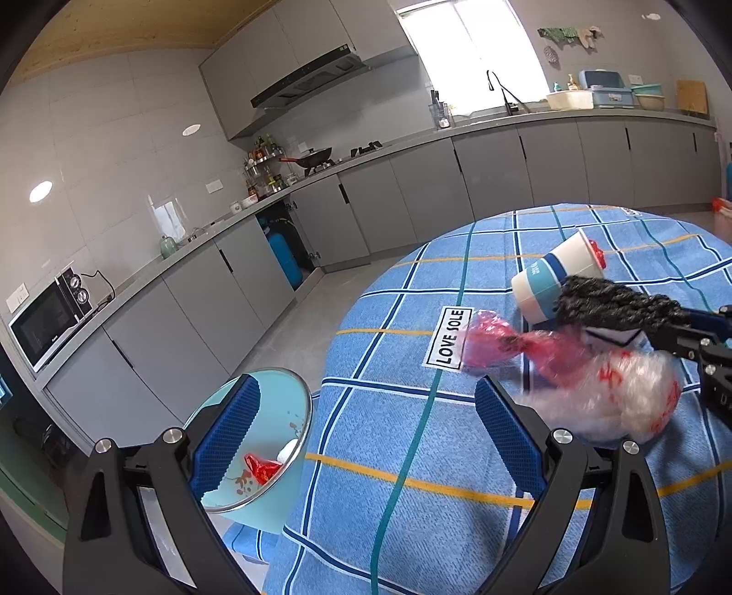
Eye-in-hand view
Prompt: what depth is the light blue bin seen at (288, 398) at
Answer in mm. Roughly is fine.
Response: 370 millimetres

Prompt: How distant is point (371, 208) from point (367, 76) (mm)? Roughly is fine.
Response: 1209 millimetres

Prompt: how far is the pink wrapper seen at (490, 343) from the light blue bin seen at (288, 398) in real life
Answer in mm. Roughly is fine.
Response: 282 millimetres

Prompt: Which of the two, point (403, 251) or the pink wrapper seen at (490, 343), is further from the camera?
Response: Point (403, 251)

